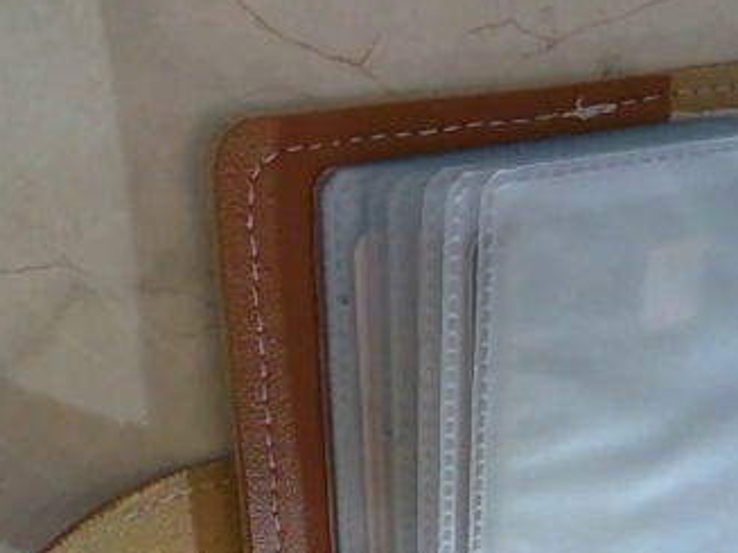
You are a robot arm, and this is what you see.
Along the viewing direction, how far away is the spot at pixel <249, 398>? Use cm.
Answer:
10.2cm
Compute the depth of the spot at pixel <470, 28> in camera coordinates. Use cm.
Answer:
10.4cm
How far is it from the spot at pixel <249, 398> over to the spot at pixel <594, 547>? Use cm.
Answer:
4.9cm
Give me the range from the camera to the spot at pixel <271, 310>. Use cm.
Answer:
9.9cm
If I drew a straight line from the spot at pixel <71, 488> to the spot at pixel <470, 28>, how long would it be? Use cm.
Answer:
7.1cm
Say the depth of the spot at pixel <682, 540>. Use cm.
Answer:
11.9cm
